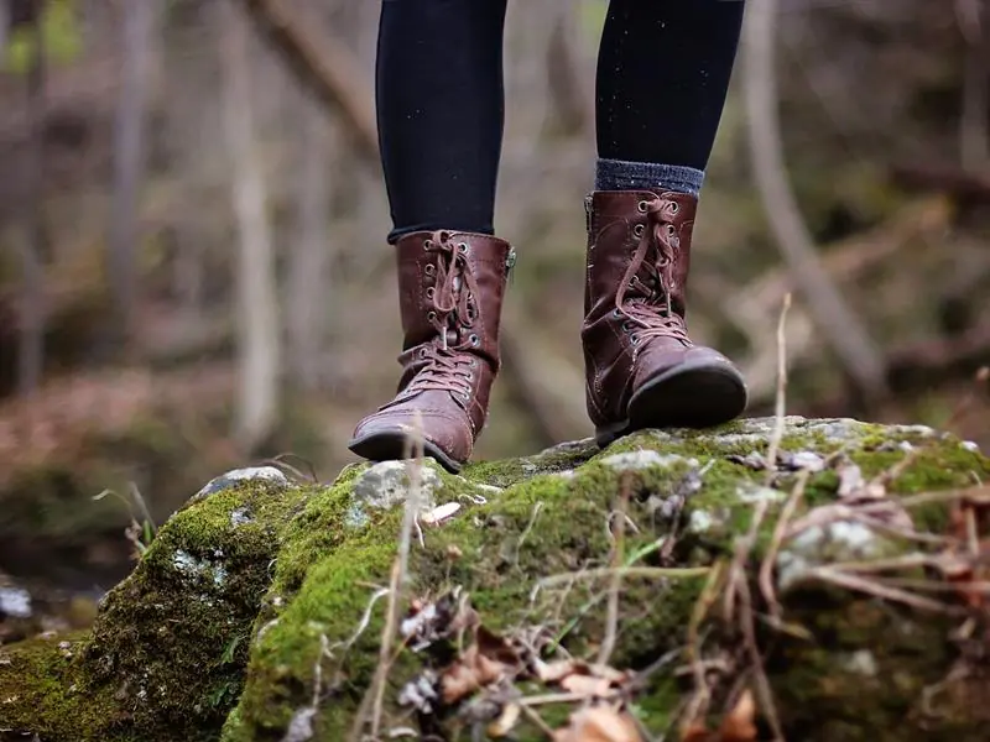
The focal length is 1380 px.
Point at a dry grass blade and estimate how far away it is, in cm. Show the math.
Location: (781, 388)
Edges: (769, 480), (788, 292)
Span in the image = sqrt((788 - 769)^2 + (480 - 292)^2) = 189 px
Real span ≈ 14.9 cm
Distance from the camera = focal length * real span / span in the image = 1380 * 14.9 / 189 = 108.8 cm
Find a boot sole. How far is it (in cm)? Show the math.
Location: (682, 401)
Edges: (595, 430), (744, 382)
Span in the image = sqrt((744 - 595)^2 + (430 - 382)^2) = 157 px
Real span ≈ 14.3 cm
Distance from the camera = focal length * real span / span in the image = 1380 * 14.3 / 157 = 125.7 cm
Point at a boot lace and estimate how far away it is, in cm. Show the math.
Location: (449, 320)
Edges: (447, 391), (449, 234)
Span in the image = sqrt((449 - 447)^2 + (391 - 234)^2) = 157 px
Real span ≈ 15.7 cm
Distance from the camera = focal length * real span / span in the image = 1380 * 15.7 / 157 = 138.0 cm
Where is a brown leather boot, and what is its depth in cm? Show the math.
Location: (646, 322)
Edges: (626, 191), (663, 426)
Span in the image = sqrt((663 - 626)^2 + (426 - 191)^2) = 238 px
Real span ≈ 23.3 cm
Distance from the camera = focal length * real span / span in the image = 1380 * 23.3 / 238 = 135.1 cm
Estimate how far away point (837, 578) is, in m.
0.982
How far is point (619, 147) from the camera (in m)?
1.356
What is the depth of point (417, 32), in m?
1.340
